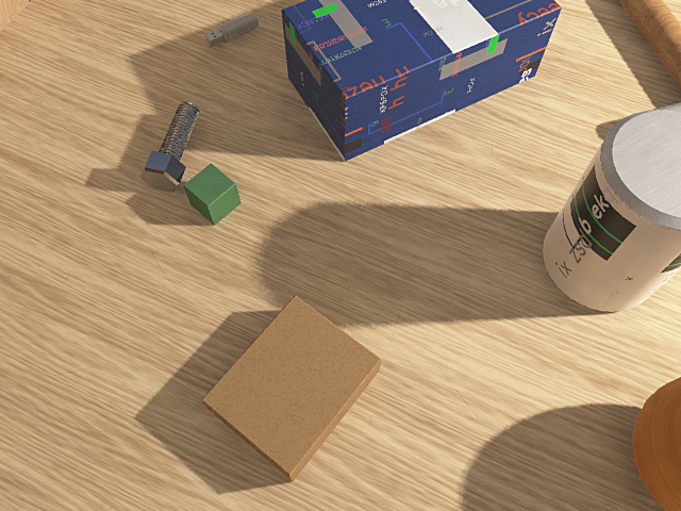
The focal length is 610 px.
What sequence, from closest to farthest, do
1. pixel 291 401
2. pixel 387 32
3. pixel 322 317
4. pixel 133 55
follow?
pixel 291 401
pixel 322 317
pixel 387 32
pixel 133 55

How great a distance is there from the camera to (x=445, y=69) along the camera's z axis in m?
0.41

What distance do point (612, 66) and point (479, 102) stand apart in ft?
0.38

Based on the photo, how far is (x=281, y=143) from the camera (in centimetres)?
44.8

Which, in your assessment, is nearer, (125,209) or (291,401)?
(291,401)

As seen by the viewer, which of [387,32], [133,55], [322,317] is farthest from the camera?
[133,55]

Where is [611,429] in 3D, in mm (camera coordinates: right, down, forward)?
(156, 100, 354)

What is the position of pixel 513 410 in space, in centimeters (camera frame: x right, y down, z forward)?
(10.1, 9.1, 35.9)

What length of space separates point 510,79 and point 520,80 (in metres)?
0.01

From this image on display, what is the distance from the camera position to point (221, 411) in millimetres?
335

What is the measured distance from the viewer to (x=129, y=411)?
1.177ft

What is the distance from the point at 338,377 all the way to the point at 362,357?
0.02m

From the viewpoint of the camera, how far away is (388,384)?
36.6 centimetres

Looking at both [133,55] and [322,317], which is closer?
[322,317]

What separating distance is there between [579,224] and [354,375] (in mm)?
151

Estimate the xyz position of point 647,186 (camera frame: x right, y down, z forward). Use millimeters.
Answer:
(150, -33, 299)

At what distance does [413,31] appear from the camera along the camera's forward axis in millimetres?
408

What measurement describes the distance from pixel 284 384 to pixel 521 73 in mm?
295

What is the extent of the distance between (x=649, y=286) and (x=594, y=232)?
54 mm

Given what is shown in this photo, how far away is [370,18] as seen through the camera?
41.3cm

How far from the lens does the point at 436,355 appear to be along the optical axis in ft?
1.23

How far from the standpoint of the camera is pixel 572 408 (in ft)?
1.18
